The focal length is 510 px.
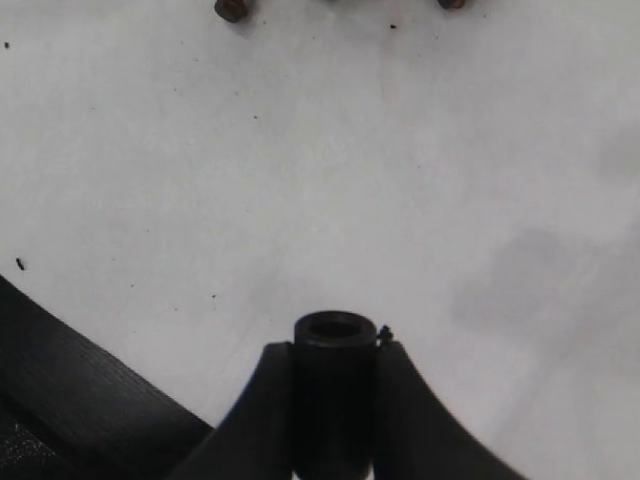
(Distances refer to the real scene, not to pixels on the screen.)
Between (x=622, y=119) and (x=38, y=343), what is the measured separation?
1.172ft

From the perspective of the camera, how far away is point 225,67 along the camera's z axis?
1.007 feet

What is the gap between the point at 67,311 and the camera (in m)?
0.32

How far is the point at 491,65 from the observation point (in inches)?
11.25

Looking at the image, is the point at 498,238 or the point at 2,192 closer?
the point at 498,238

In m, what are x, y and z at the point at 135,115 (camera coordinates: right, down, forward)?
(-0.111, -0.076, 0.314)

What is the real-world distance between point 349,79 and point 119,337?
0.20 metres

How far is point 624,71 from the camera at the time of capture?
27.6 cm

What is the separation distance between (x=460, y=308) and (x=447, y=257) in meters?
0.03

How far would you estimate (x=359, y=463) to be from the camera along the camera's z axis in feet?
0.36

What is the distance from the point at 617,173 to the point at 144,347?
0.925 feet

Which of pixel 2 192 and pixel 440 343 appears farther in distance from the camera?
pixel 2 192

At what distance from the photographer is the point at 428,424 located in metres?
0.09

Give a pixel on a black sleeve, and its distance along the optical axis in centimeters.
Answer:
[334, 413], 10.5 centimeters

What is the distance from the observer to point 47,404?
316 mm

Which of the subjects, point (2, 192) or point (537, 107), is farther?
point (2, 192)

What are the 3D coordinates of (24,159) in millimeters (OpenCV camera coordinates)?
(-182, -50, 323)

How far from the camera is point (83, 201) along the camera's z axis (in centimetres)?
31.7
